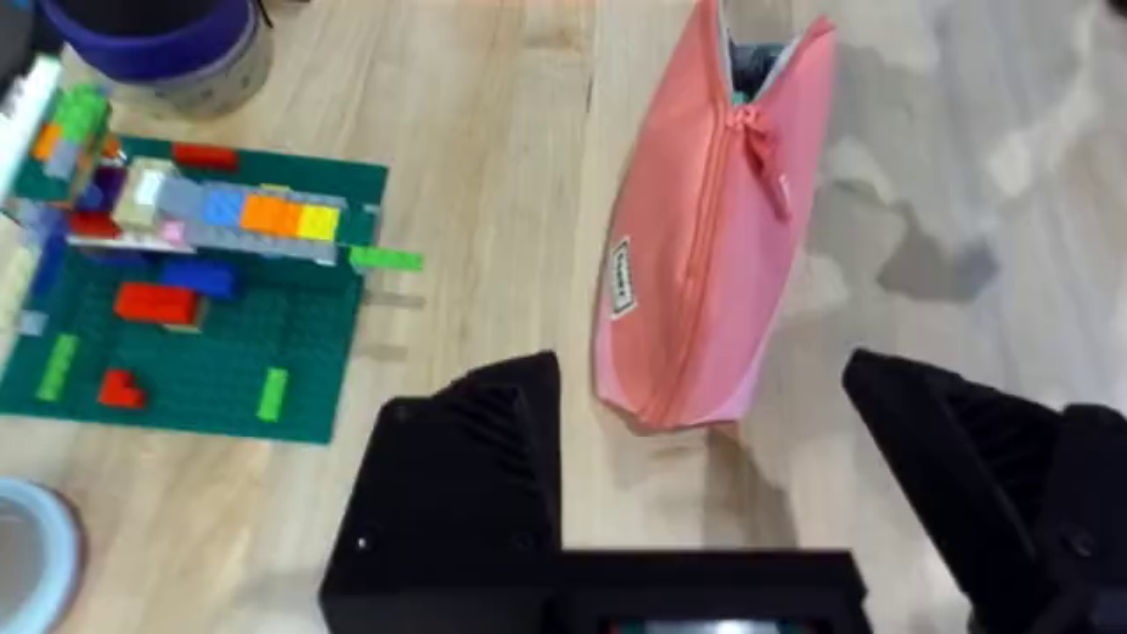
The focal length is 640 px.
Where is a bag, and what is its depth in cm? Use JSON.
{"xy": [714, 201], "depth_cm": 27.1}
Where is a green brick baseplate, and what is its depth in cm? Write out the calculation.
Pixel: (64, 349)
Endpoints: (45, 401), (70, 335)
Size in the image = √((70 − 45)² + (401 − 335)²) = 71 px
Physical size ≈ 3.2 cm
Distance from the camera = focal length × physical size / size in the image = 640 × 3.2 / 71 = 28.8 cm
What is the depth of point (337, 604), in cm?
9.8
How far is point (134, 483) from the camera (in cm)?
29.5
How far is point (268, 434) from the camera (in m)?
0.305
